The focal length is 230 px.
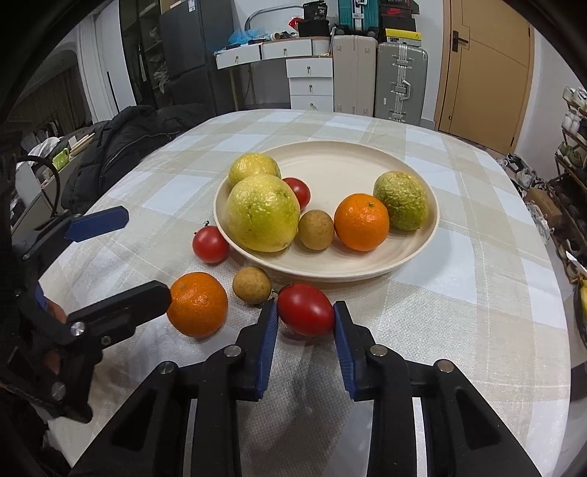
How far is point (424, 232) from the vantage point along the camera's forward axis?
6.24 inches

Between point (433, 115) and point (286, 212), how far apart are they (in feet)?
7.309

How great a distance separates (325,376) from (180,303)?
0.301 feet

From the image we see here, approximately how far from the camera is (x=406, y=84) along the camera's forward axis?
105.6cm

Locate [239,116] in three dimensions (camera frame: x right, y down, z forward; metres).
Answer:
(-0.154, -0.330, 0.450)

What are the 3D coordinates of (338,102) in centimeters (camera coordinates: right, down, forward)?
(25.1, -111.5, 136.2)

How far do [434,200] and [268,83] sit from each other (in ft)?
7.343

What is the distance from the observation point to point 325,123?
37.2 centimetres

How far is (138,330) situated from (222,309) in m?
0.085

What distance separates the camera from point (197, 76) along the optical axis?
1.343 m

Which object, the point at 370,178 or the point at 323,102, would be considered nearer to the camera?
the point at 370,178

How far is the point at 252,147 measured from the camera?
1.021ft

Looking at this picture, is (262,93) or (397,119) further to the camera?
(262,93)

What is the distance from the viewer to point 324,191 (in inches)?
8.47

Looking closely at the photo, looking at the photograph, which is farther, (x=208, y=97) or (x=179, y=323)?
(x=208, y=97)

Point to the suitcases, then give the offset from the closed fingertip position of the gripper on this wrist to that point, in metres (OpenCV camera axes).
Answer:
(382,77), offset (0.528, -1.233, 0.971)

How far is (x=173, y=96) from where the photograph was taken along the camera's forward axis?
156.9 cm

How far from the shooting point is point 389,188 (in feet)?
0.508
